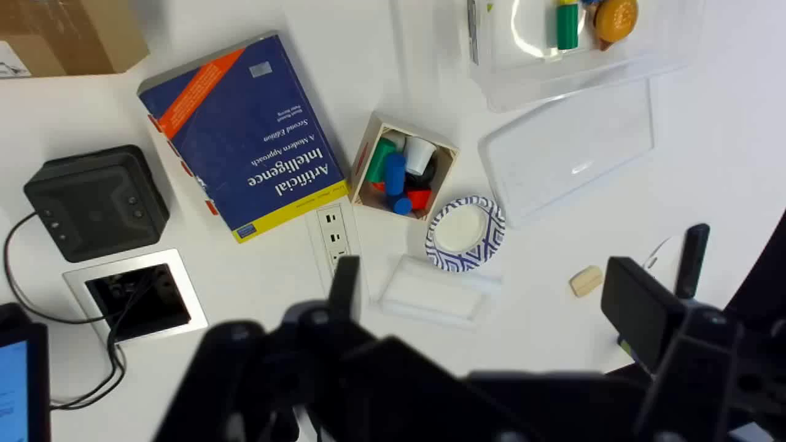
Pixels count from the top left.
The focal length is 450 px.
If you stood in front of the camera looking at it, would the thick blue book be on your left? -> no
Which side of the thick blue book, right or left in the camera view, faces away from the white cup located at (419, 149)? -> left
